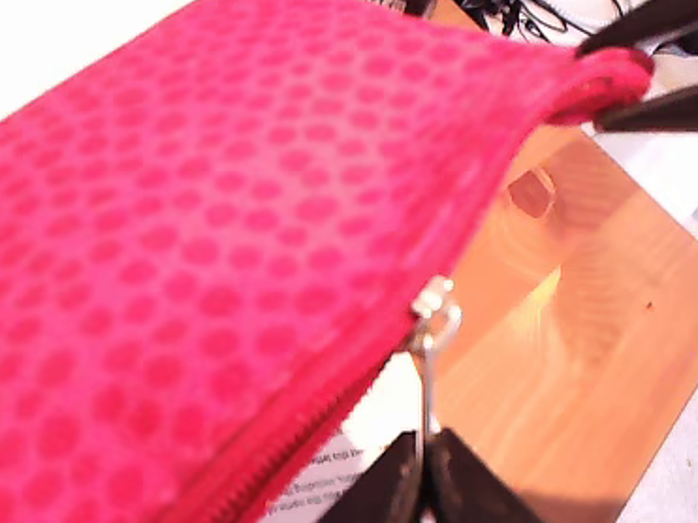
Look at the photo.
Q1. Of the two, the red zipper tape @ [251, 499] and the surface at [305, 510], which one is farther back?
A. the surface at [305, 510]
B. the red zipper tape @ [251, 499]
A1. A. the surface at [305, 510]

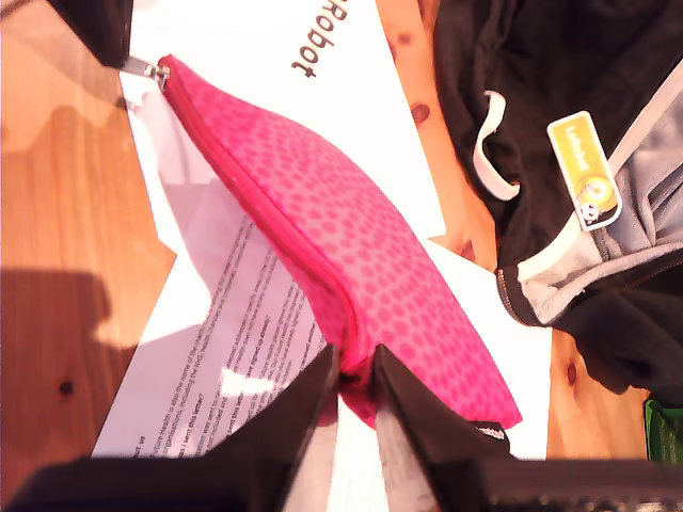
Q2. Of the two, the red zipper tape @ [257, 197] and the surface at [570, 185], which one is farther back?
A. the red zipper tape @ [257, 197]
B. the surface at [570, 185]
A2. B. the surface at [570, 185]

